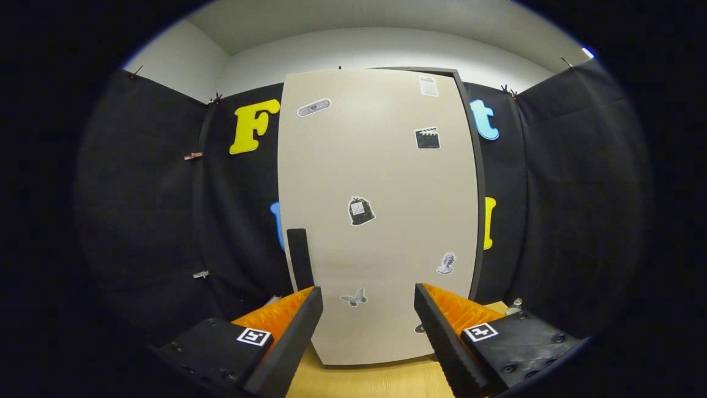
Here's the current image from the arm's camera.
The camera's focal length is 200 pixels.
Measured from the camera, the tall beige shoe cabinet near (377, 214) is 33.6 cm away.
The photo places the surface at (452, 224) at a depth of 33.2 cm.
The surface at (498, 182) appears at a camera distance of 83.6 cm.
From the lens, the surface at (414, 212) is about 33.6 cm away.
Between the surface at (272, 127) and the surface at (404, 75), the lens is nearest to the surface at (404, 75).
